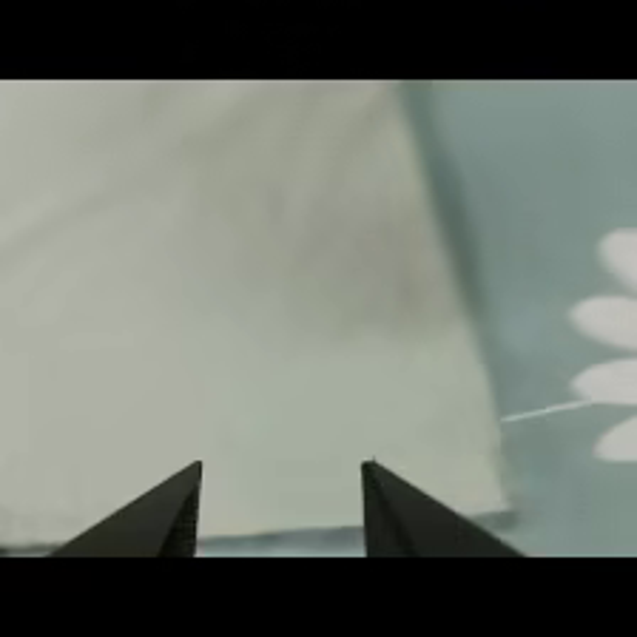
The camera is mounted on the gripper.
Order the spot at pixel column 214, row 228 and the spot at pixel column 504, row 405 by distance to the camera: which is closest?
the spot at pixel column 504, row 405
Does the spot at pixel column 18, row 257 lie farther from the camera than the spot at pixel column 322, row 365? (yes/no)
yes
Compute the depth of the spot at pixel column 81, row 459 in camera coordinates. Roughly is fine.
37cm
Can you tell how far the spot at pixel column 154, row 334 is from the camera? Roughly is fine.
31cm
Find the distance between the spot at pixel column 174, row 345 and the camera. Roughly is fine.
30cm
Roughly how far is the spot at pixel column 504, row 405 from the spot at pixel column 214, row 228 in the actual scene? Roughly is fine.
13cm
